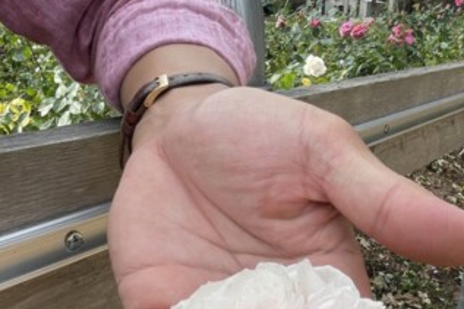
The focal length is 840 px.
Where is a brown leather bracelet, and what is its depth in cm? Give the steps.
Location: (152, 97)
Opposite edges: (120, 131), (205, 72)
Size in the image = √((205 − 120)² + (131 − 72)²) = 103 px
True size ≈ 5.0 cm
Distance from the camera = focal length × true size / size in the image = 840 × 5.0 / 103 = 40.8 cm
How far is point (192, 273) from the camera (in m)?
0.375
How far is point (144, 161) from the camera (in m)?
0.381
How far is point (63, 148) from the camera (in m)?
0.356
